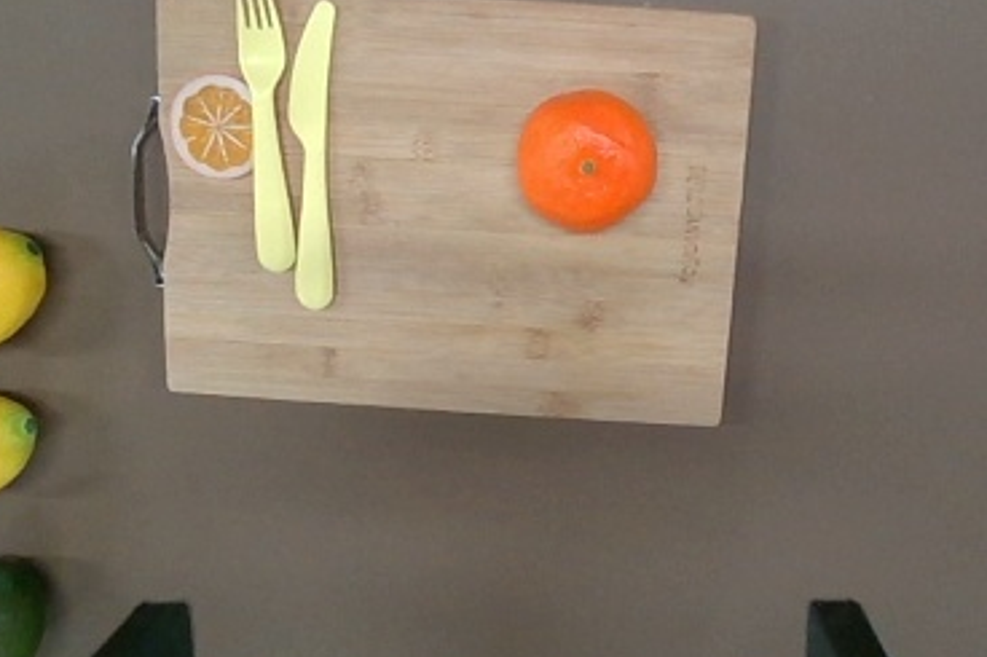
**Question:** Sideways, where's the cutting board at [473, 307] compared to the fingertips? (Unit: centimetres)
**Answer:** Roughly 4.6 centimetres to the left.

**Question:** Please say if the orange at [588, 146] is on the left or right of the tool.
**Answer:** Right, judging by the image.

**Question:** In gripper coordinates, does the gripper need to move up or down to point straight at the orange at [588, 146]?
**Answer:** Shift up.

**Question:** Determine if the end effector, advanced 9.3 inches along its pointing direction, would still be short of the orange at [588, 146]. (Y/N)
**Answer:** Y

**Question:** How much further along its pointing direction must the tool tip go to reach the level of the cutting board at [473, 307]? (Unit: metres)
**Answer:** Roughly 0.441 metres.

